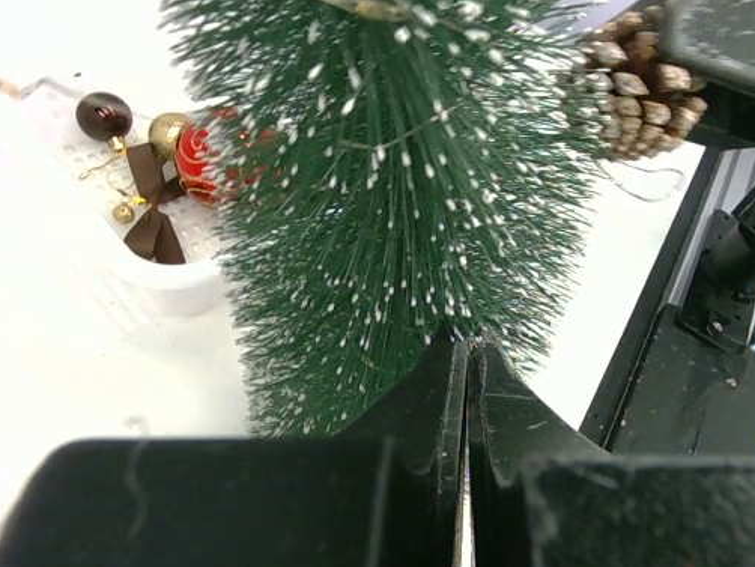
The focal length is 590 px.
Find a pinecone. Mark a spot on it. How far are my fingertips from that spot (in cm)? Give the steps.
Where the fingertips would meet: pixel (465, 339), depth ≈ 14.9 cm
Pinecone: pixel (650, 106), depth ≈ 14.6 cm
Forward = object depth − fingertip depth = 14.6 − 14.9 = -0.3 cm
Right of the fingertips ≈ 4.6 cm
Down from the fingertips ≈ -5.9 cm
Straight-line distance = √(forward² + right² + down²) = √((-0.3)² + 4.6² + (-5.9)²) = 7.5 cm
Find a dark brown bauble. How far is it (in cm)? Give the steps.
Position in the image: (104, 116)
Opposite edges: (93, 139), (115, 96)
Apparent size = √((115 − 93)² + (139 − 96)²) = 48 px
Real size ≈ 3.6 cm
Depth = focal length × real size / apparent size = 590 × 3.6 / 48 = 44.2 cm
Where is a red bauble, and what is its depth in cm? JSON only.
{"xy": [191, 157], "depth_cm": 42.3}
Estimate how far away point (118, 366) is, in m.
0.364
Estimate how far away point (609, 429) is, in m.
0.459
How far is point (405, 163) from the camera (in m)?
0.123
